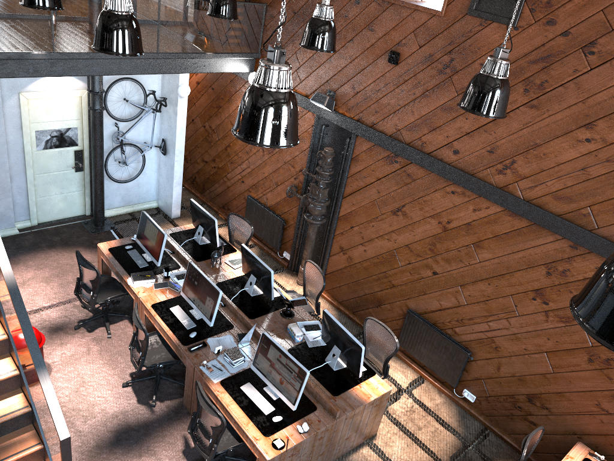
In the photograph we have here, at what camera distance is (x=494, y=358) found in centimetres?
648

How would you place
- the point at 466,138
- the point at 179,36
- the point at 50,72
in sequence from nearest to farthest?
the point at 466,138, the point at 50,72, the point at 179,36

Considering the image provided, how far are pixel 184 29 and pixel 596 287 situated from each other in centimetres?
679

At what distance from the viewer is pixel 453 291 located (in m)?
6.70

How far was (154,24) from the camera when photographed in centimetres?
711

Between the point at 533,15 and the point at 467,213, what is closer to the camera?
the point at 533,15

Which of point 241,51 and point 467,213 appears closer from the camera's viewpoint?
point 467,213

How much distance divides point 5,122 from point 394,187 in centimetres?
576

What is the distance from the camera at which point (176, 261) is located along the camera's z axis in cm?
741

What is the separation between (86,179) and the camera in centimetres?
911

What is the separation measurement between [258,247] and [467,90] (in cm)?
553

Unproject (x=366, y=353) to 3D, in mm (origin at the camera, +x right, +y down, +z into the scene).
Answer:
(757, 1556, 6747)

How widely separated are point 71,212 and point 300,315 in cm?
490

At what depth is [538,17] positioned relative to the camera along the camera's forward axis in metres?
5.25

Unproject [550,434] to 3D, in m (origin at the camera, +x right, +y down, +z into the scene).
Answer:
(2.81, 2.36, 6.14)

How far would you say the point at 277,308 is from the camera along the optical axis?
687cm

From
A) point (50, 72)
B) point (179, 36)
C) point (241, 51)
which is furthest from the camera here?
point (241, 51)

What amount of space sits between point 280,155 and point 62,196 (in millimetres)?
3783

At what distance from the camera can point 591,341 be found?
18.2ft

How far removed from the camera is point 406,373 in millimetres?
7321

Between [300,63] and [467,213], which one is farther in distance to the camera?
[300,63]

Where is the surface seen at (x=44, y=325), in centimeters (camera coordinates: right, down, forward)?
(-341, 123, 692)

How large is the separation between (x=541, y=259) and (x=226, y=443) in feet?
12.5
